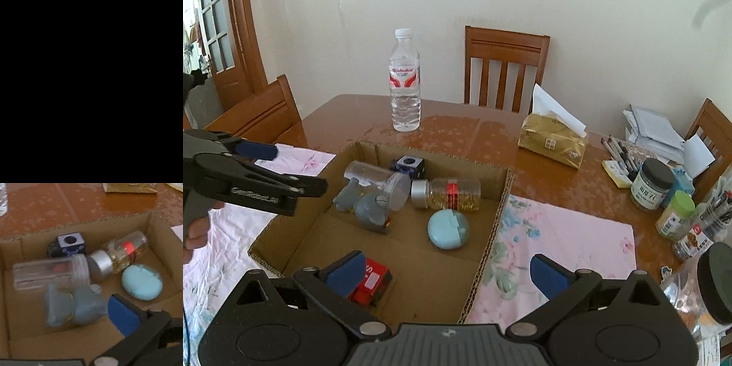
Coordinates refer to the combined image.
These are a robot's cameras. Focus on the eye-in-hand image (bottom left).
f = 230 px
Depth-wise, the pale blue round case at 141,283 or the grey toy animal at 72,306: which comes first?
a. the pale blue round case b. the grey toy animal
b. the grey toy animal
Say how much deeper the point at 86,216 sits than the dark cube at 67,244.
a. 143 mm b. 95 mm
a. 143 mm
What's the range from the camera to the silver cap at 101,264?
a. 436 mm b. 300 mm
b. 300 mm
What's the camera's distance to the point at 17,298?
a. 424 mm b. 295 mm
b. 295 mm
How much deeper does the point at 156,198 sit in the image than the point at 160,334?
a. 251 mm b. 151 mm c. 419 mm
c. 419 mm
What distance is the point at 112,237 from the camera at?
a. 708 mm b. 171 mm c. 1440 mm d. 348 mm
d. 348 mm
